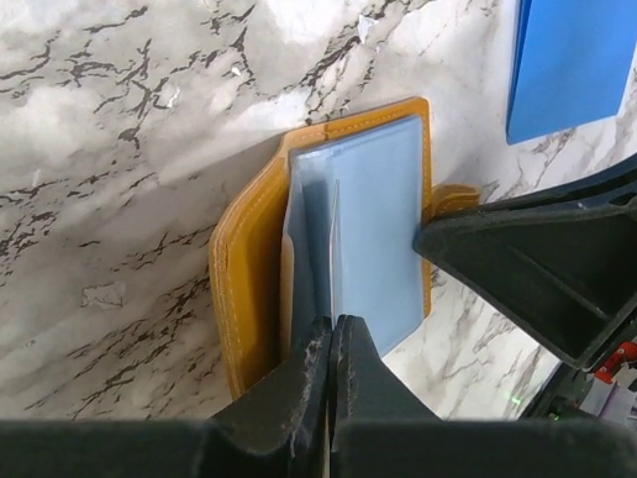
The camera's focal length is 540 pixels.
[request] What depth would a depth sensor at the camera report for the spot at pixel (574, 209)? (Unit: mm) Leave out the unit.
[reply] 186
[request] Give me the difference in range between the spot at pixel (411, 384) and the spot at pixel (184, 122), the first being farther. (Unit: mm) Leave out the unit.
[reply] 118
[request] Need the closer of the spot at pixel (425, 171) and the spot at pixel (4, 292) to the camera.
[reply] spot at pixel (4, 292)
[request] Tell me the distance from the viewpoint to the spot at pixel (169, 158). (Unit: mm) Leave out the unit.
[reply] 151
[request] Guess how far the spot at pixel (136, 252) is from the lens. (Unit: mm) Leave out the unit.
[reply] 150
